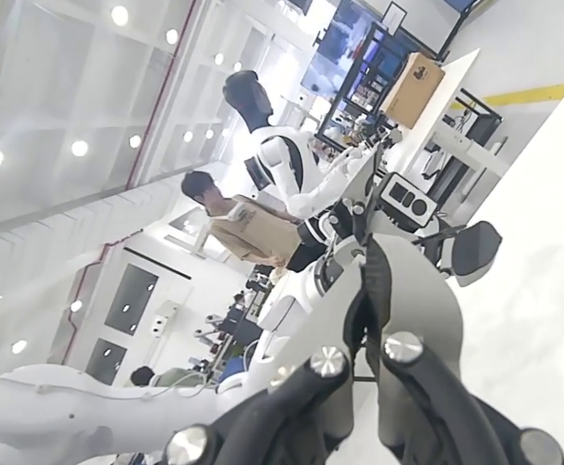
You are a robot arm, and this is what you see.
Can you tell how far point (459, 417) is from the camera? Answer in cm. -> 6 cm
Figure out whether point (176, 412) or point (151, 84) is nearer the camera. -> point (176, 412)
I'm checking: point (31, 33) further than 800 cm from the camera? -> no
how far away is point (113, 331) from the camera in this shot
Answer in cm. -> 575 cm
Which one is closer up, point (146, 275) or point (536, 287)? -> point (536, 287)
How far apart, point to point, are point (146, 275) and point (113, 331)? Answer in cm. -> 91 cm
